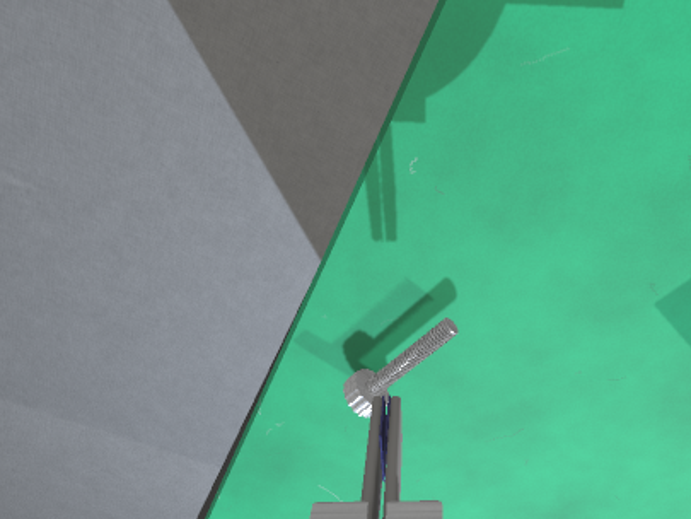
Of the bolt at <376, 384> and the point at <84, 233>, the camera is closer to the bolt at <376, 384>.
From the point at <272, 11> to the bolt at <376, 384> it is 34.4 inches.
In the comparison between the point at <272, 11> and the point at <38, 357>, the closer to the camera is the point at <272, 11>.
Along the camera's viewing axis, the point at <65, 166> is 43.3 inches out.
